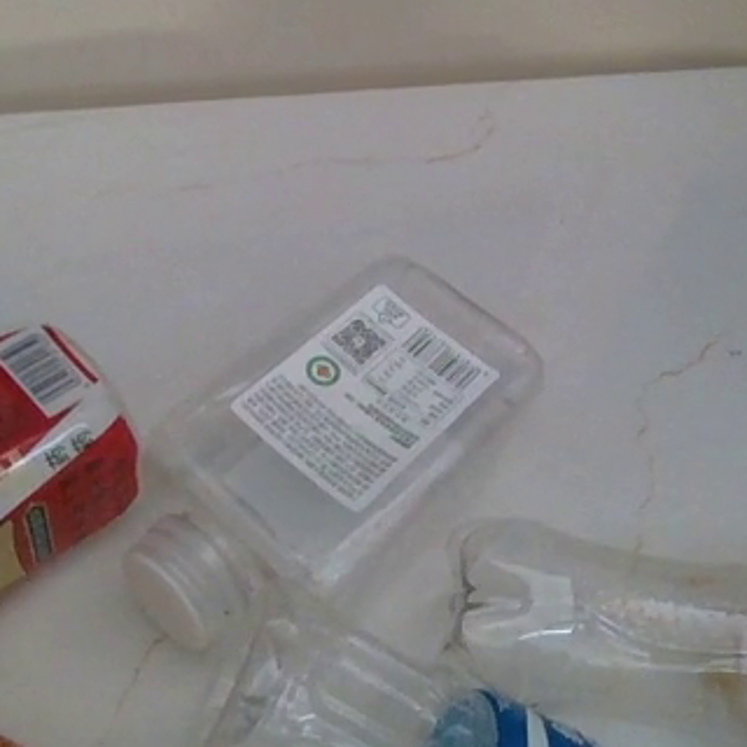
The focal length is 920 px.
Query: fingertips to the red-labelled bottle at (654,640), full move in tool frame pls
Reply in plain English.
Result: Roughly 3.6 in right, 5.9 in down and 5.6 in forward.
